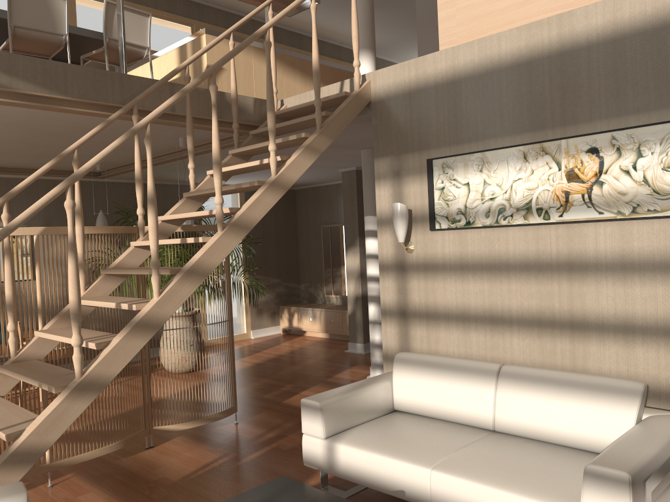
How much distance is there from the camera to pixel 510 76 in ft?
11.6

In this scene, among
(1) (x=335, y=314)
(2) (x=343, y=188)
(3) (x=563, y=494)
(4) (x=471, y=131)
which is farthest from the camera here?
(1) (x=335, y=314)

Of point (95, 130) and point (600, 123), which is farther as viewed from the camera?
point (95, 130)

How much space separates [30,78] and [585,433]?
3744 millimetres

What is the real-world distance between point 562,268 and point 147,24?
12.9ft

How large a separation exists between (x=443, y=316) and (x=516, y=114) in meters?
1.39

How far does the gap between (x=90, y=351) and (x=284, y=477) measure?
523cm

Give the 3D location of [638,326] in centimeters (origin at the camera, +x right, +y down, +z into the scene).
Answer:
(161, 40, 308)

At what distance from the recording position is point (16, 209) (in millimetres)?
6713

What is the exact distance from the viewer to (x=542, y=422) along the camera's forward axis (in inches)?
116

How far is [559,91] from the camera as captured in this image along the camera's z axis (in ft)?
10.9

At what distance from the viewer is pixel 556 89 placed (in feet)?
10.9

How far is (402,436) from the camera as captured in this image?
312 centimetres

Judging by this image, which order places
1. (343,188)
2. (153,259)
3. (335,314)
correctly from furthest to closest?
(335,314) > (343,188) > (153,259)

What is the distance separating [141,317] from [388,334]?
6.34 ft

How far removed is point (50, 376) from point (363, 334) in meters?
4.90

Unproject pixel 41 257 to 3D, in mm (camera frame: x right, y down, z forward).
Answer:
(-3490, 82, 6901)

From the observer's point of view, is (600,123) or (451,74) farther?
(451,74)

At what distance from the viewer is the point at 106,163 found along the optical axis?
21.7 ft

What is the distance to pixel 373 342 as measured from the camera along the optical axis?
6.05m

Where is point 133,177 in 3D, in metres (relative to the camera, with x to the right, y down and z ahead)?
(-2.57, -0.94, 7.42)

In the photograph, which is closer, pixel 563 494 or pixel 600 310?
pixel 563 494

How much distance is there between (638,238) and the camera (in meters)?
3.06
